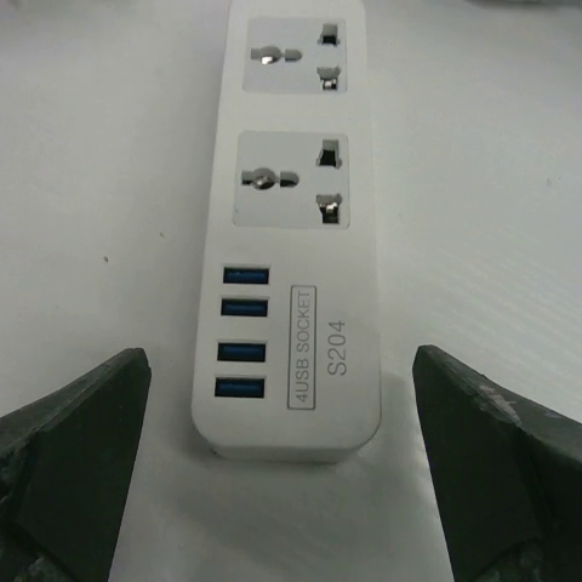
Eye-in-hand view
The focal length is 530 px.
**Question:** with the white plug as reference, is the socket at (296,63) up or down in the image
**Answer:** Up

**Question:** Would the fingertips end up short of the socket if the gripper moved forward exactly 4 centimetres? True or false?
**Answer:** True

